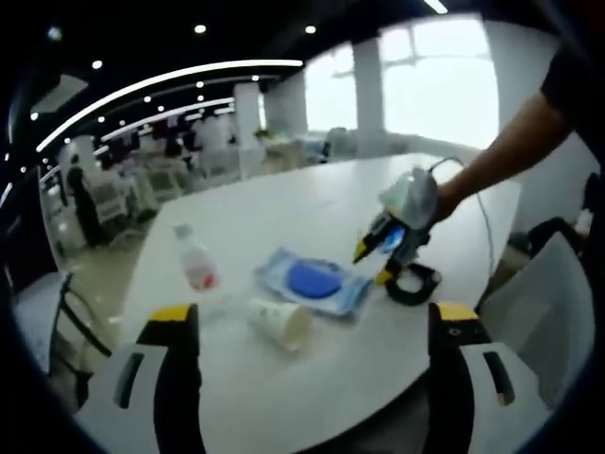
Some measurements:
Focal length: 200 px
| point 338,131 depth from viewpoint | 8.8 feet. |
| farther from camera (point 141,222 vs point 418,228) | Point 141,222. |
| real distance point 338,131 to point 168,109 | 16.3 feet. |
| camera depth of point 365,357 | 0.8 feet. |
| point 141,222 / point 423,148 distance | 14.4 feet. |
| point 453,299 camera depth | 1.0 feet. |
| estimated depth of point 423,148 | 7.6 feet. |
